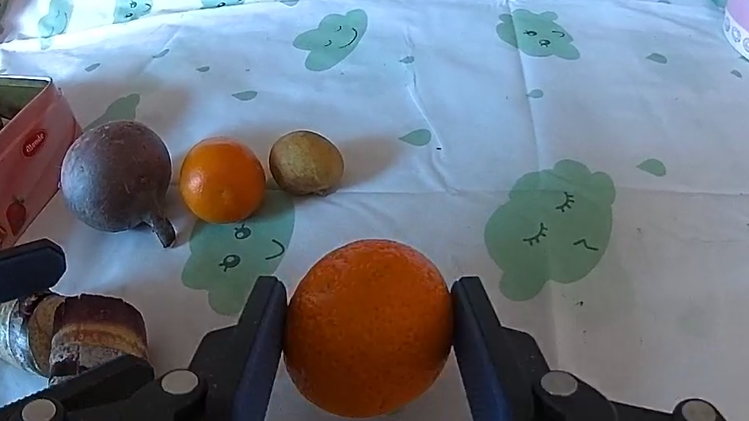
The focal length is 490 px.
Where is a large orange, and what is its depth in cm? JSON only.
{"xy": [369, 312], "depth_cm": 10.4}
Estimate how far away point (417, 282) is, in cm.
10.9
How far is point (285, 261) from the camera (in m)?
0.175
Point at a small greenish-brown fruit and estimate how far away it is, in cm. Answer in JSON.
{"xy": [308, 163], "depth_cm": 18.6}
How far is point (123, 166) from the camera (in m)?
0.173
